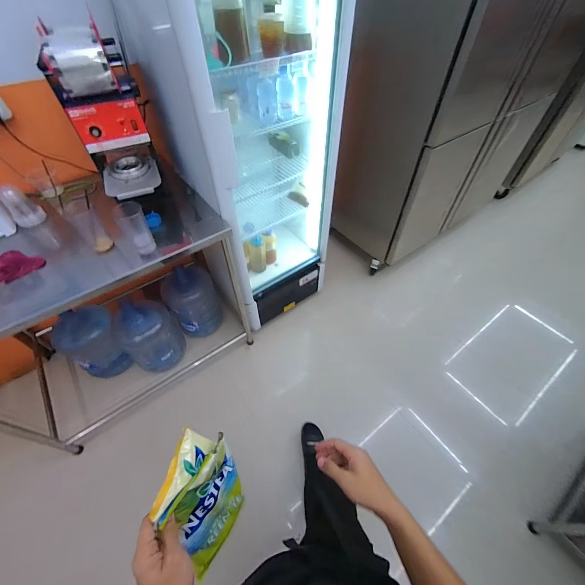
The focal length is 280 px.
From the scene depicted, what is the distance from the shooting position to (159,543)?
1.245 feet

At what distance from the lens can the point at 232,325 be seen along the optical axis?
5.295 feet

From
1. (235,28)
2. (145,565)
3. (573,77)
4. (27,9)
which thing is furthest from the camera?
(573,77)

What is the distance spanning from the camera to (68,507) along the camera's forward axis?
135.7cm

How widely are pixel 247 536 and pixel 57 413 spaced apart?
1119 millimetres

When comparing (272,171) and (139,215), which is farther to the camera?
(272,171)

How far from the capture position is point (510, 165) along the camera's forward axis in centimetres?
193.8

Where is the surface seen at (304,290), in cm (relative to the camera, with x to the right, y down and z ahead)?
(7.1, -0.9, 167.5)

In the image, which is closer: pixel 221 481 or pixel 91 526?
pixel 221 481

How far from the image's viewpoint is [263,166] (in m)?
1.254

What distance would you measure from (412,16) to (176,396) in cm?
196.5

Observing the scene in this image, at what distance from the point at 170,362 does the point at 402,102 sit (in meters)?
1.685

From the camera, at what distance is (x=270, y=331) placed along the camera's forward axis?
5.483 feet

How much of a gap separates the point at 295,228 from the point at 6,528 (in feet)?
6.184

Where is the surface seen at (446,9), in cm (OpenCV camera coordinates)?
(52.5, -96.2, 96.1)

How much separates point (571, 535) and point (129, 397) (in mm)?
1906

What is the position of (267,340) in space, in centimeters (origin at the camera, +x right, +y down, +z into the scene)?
(-15.0, 28.4, 166.5)

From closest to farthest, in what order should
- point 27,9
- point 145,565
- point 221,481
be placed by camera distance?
point 145,565 < point 221,481 < point 27,9

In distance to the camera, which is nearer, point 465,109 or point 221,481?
point 221,481

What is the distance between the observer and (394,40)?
3.710 feet

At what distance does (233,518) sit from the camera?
1.662 ft

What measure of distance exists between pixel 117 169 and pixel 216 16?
53.7 centimetres

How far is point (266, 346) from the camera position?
167.5 centimetres
